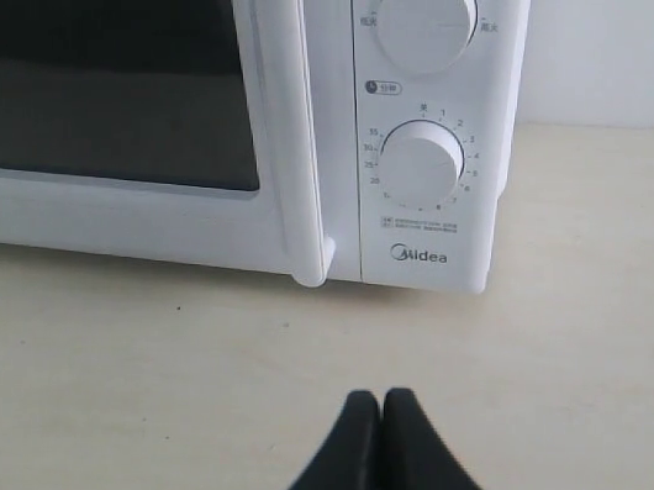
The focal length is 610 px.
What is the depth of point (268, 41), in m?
0.28
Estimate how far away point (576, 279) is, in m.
0.43
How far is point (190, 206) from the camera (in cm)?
37.0
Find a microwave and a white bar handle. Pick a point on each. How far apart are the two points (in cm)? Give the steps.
Microwave: at (317, 141), depth ≈ 33.9 cm
White bar handle: at (290, 179), depth ≈ 32.8 cm
Difference across the image ≈ 2.7 cm
Depth difference = 33.9 - 32.8 = 1.1 cm
Straight-line distance = √(difference across the image² + depth difference²) = √(2.7² + 1.1²) = 2.9 cm
